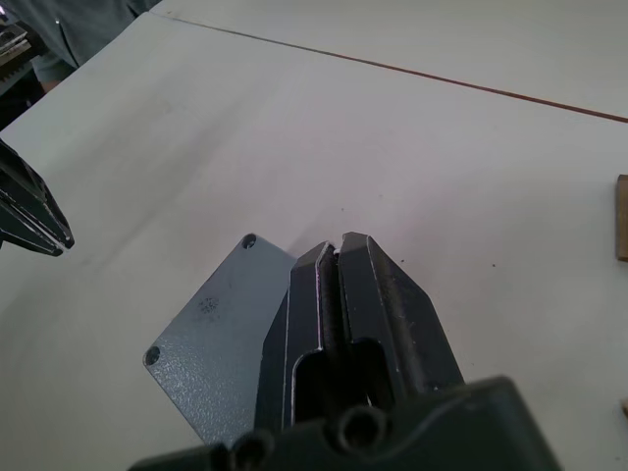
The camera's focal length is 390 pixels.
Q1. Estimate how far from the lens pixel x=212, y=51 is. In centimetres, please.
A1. 38.5 cm

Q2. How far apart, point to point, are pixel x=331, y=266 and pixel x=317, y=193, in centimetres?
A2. 15.0 cm

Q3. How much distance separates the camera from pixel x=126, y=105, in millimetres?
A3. 343 mm

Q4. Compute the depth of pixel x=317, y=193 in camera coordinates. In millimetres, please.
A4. 230 mm

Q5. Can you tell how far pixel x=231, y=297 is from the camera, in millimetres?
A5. 127 mm

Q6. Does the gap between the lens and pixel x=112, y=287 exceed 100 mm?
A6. Yep

